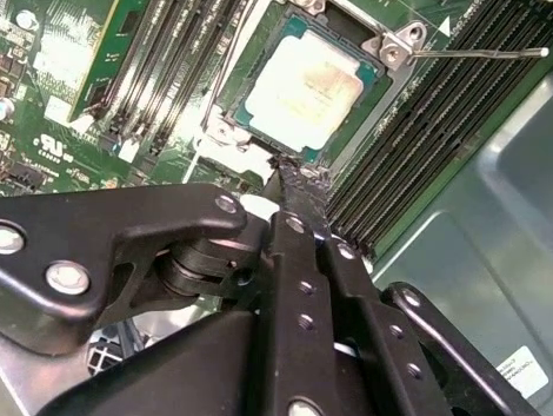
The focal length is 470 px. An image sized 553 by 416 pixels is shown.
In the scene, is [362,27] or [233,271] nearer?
[233,271]

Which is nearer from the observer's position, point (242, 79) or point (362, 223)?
point (242, 79)

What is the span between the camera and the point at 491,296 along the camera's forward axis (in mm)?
188

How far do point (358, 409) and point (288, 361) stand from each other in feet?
0.059

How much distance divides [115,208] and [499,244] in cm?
16.5

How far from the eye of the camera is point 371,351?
0.089m

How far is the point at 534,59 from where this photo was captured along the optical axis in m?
0.211

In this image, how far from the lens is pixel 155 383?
0.206ft

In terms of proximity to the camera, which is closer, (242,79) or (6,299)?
(6,299)

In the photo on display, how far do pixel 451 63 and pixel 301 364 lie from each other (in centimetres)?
18.4

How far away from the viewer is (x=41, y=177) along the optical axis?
238 mm

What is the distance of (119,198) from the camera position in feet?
0.307

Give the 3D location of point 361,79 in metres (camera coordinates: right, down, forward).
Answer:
(0.038, -0.057, 0.213)

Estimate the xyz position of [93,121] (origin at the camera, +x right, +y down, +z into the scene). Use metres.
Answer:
(-0.084, -0.039, 0.213)

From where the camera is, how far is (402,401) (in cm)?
7.5

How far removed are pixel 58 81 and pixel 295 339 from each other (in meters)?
0.192

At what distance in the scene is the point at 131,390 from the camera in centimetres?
6.0
